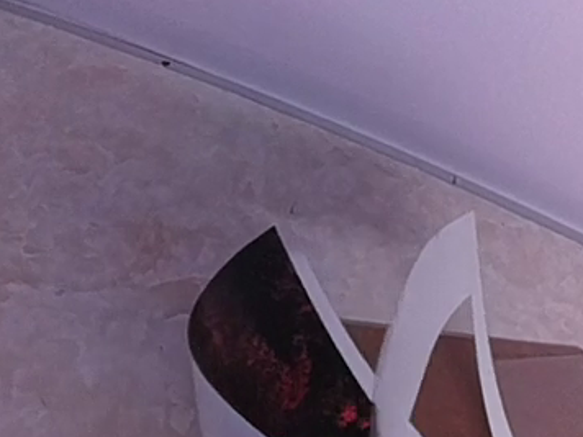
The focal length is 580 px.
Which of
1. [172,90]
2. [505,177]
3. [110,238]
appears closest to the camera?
[110,238]

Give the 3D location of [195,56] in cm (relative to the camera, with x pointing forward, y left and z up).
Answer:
(49.6, 8.6, 14.3)

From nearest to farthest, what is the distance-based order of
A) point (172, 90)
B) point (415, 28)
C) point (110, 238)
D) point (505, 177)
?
point (110, 238)
point (415, 28)
point (172, 90)
point (505, 177)

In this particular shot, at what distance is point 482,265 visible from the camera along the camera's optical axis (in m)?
0.47

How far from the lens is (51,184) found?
0.38 meters

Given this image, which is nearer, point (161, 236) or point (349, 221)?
point (161, 236)

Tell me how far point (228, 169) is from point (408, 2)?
0.607 ft

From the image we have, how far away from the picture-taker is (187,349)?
35.2cm

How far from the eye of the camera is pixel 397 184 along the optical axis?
48.4 centimetres

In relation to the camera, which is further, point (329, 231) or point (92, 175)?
point (329, 231)

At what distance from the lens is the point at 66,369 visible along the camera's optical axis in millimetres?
321

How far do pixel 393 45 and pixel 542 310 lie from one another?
0.26 metres

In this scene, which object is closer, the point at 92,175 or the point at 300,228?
the point at 92,175

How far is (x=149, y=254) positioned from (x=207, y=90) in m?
0.16

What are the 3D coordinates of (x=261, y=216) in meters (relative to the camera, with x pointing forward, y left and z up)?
(0.424, 0.022, 0.001)

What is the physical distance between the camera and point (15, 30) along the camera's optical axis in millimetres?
443

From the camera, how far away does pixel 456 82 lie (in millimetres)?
456

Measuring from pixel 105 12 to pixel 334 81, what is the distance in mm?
212

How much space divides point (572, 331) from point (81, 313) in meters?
0.40

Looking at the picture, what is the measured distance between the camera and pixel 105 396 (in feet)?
1.05

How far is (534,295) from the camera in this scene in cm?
47.0

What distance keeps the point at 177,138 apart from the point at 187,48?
3.99 inches

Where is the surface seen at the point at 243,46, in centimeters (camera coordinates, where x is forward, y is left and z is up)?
(47.7, 4.3, 14.5)
